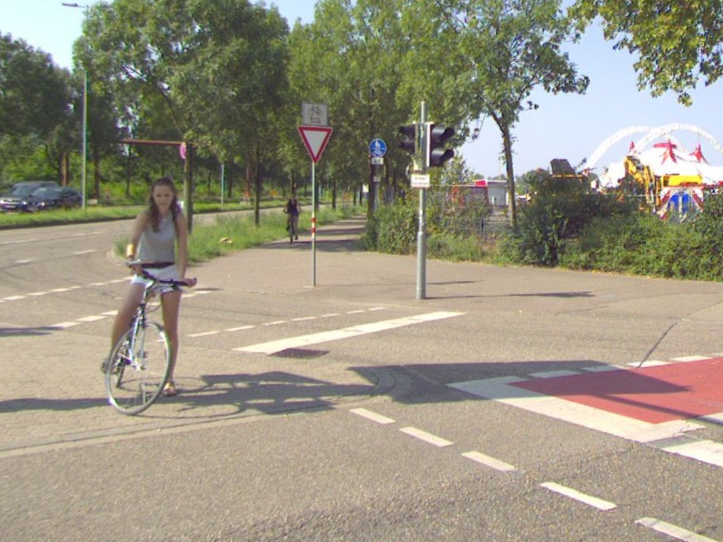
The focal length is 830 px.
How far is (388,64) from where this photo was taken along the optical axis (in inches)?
1094

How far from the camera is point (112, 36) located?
2560cm

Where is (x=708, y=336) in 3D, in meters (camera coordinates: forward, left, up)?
(10.41, -4.48, -0.82)

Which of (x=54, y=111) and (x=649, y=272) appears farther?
(x=54, y=111)

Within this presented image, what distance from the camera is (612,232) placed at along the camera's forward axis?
19223 mm

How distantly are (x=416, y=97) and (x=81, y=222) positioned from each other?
72.0 ft

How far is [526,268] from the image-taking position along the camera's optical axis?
63.8 feet

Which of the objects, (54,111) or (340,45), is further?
(54,111)

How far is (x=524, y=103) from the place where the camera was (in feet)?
62.3

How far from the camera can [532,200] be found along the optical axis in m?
22.4

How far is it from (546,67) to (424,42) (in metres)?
3.33

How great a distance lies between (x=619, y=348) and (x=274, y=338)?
3.96m

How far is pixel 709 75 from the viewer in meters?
22.8

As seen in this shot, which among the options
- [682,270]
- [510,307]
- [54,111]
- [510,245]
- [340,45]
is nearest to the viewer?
[510,307]

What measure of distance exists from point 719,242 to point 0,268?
15526 mm

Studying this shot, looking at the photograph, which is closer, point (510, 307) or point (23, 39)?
point (510, 307)

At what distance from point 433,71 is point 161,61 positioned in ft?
39.6

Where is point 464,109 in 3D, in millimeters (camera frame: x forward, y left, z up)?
(19172, -2433, 3634)

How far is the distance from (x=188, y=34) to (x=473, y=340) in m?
17.7

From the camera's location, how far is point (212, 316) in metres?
11.9

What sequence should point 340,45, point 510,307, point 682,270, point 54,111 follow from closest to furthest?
1. point 510,307
2. point 682,270
3. point 340,45
4. point 54,111

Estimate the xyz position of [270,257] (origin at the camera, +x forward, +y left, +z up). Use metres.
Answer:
(22.62, 2.37, 0.38)

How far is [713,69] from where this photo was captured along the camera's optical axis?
775 inches
